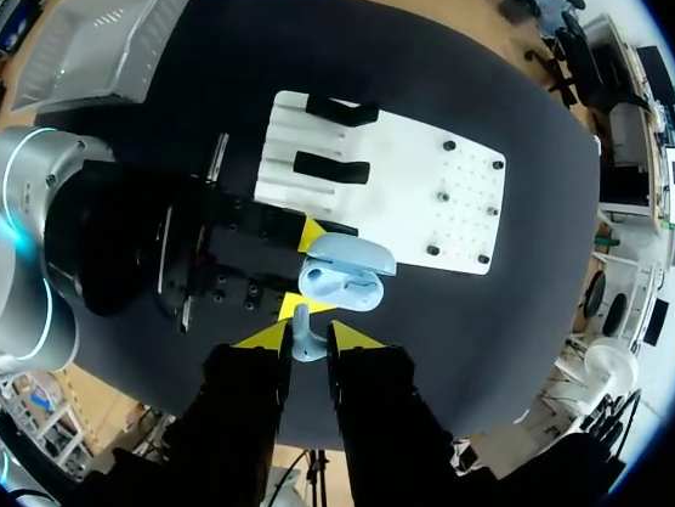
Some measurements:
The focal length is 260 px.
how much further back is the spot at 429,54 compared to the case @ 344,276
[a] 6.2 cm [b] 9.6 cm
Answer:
b
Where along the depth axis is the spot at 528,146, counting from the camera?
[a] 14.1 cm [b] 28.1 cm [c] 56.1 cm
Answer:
b
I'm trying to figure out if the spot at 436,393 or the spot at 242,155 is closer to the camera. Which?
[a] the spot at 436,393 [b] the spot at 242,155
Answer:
b
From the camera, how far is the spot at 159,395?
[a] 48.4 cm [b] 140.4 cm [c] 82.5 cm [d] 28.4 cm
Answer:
d
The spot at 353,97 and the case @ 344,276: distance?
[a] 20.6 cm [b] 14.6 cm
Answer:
a
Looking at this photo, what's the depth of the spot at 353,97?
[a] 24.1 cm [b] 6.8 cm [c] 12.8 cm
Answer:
a
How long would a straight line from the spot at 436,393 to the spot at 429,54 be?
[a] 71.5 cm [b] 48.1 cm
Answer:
b
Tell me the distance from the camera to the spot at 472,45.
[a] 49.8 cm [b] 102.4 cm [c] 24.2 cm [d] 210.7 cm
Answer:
c
